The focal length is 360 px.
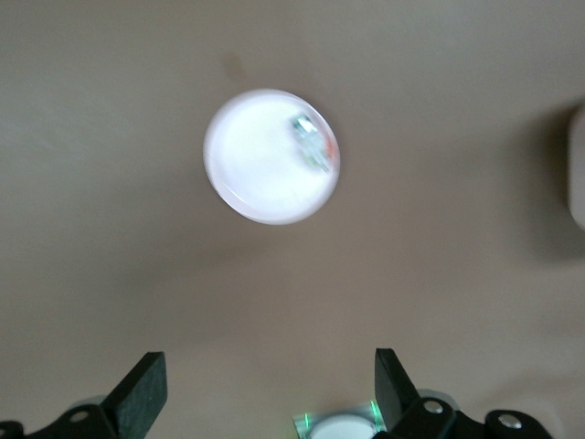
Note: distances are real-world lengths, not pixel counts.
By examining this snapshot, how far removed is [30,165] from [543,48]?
2.411 feet

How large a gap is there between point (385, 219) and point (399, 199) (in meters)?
0.04

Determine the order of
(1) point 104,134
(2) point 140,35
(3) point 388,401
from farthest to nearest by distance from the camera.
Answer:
(1) point 104,134 > (2) point 140,35 > (3) point 388,401

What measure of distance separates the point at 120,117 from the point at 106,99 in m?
0.03

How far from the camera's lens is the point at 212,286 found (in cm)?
58.3

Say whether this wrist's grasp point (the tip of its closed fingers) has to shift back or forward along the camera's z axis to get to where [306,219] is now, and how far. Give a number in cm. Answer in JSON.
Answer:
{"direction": "forward", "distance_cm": 38.1}

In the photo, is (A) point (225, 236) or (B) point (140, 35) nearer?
(B) point (140, 35)

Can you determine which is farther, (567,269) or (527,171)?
(567,269)

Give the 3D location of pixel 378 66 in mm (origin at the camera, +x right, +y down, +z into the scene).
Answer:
(112, -211, 473)

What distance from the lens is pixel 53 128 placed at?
19.68 inches

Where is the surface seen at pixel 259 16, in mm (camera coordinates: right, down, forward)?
(-47, -267, 453)

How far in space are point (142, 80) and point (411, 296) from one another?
52.4cm

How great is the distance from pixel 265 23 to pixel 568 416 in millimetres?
872

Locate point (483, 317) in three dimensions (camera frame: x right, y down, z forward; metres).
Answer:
(0.322, 0.162, 0.603)

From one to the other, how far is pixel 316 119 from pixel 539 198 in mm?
361

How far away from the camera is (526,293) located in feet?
1.93

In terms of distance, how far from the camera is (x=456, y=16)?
45.2 cm

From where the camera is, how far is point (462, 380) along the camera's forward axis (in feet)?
2.13

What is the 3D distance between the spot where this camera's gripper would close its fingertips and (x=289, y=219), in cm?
38.2

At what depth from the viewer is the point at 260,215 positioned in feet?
1.76

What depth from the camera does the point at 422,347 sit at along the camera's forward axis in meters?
0.62

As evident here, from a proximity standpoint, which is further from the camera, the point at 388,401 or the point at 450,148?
the point at 450,148

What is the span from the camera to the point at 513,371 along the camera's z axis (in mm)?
641

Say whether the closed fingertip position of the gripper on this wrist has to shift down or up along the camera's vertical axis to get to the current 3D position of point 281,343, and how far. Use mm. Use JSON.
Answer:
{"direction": "down", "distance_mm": 147}

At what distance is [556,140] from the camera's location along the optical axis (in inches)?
19.84

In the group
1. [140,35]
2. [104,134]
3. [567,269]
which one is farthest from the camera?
[567,269]

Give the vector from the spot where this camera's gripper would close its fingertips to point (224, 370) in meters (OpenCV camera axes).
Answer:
(-0.118, 0.205, 0.476)
